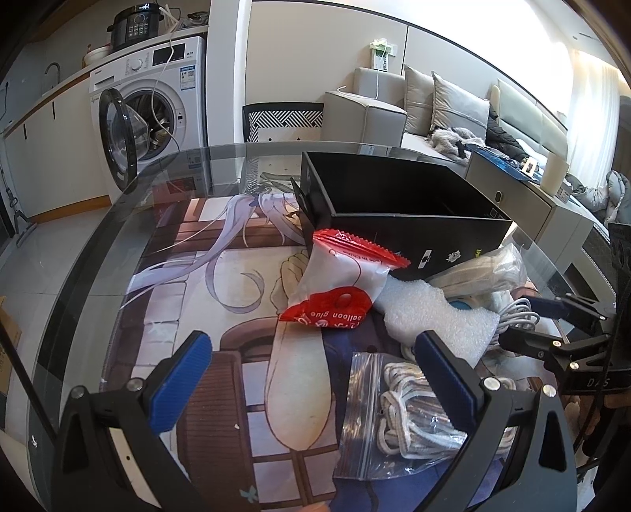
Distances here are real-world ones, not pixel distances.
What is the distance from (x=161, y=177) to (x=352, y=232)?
0.385m

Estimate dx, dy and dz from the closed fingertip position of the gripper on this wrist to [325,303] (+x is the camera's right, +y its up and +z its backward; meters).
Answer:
(0.007, 0.011, -0.009)

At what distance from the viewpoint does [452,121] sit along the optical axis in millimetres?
1043

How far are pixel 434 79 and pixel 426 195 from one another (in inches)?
53.44

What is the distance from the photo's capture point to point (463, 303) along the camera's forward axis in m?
0.153

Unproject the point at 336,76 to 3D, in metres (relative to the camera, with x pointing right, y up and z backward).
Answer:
(0.151, 1.197, -1.222)

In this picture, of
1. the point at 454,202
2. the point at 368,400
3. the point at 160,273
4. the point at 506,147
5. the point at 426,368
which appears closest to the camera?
the point at 426,368

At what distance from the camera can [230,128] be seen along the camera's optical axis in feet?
3.059

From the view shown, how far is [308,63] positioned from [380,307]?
161.4 cm

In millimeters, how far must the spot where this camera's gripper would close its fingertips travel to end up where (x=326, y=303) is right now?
16

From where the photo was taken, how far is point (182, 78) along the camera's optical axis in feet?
2.230

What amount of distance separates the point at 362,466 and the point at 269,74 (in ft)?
5.576

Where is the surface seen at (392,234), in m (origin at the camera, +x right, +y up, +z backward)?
(0.050, 0.017, -0.148)

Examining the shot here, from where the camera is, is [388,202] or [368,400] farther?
[388,202]

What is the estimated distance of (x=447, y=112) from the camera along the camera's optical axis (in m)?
1.030

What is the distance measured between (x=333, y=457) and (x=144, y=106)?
49.40 inches

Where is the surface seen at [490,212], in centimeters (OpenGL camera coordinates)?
(17.2, 4.8, -18.7)

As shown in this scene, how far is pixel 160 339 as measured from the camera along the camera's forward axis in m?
0.140

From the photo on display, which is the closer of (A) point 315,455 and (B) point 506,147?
(A) point 315,455

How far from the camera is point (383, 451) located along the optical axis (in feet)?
0.326

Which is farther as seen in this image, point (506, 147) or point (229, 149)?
point (506, 147)

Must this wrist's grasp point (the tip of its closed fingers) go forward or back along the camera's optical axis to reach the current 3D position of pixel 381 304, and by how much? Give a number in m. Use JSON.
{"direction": "forward", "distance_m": 0.028}

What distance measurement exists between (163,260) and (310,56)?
158.0 cm

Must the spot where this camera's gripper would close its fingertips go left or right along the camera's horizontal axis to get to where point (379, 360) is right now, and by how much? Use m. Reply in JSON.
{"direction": "right", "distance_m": 0.042}

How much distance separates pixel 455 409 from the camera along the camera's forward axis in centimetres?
6.4

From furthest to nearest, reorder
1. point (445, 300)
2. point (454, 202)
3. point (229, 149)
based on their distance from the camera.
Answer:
point (229, 149)
point (454, 202)
point (445, 300)

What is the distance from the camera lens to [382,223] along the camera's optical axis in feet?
0.458
